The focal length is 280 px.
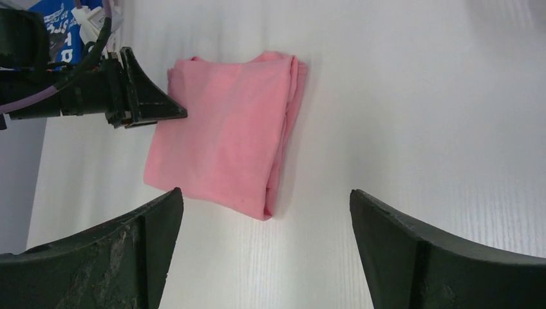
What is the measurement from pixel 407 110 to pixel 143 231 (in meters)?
0.290

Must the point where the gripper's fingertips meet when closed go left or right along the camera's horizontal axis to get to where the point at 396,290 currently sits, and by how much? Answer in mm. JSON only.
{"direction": "right", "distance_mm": 47}

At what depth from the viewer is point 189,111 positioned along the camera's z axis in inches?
17.09

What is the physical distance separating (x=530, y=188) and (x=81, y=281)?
327 mm

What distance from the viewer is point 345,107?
1.103ft

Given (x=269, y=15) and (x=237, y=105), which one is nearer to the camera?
(x=237, y=105)

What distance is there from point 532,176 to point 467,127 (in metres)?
0.067

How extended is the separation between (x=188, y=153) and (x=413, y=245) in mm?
368

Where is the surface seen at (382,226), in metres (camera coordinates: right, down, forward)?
(0.042, 0.027, 0.107)

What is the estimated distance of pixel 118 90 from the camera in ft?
1.178

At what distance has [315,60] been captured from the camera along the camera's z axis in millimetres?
367

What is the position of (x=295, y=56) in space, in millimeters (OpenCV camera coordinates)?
(28, -125, 348)

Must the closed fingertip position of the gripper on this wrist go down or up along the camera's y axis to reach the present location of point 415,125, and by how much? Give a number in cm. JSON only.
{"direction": "up", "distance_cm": 5.4}

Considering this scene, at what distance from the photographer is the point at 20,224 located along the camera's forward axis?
0.683 m

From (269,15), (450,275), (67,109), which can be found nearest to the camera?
(450,275)

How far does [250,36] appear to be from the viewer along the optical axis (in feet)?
1.398

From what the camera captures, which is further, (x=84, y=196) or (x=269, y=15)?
(x=84, y=196)

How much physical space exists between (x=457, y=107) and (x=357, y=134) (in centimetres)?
10.2

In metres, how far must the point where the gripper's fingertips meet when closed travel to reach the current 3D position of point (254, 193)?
0.193

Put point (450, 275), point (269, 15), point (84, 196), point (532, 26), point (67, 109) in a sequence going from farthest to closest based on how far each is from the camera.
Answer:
point (84, 196) > point (269, 15) > point (67, 109) > point (532, 26) > point (450, 275)

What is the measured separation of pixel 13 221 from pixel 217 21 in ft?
2.289

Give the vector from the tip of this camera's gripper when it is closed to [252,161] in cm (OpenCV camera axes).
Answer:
(-2.2, -1.4, 19.7)

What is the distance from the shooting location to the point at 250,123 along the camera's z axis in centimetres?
35.5

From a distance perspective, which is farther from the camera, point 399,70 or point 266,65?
point 266,65

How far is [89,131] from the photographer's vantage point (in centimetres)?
59.4

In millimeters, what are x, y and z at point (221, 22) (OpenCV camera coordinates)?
(-87, -223, 462)

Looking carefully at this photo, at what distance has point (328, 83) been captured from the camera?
13.89 inches
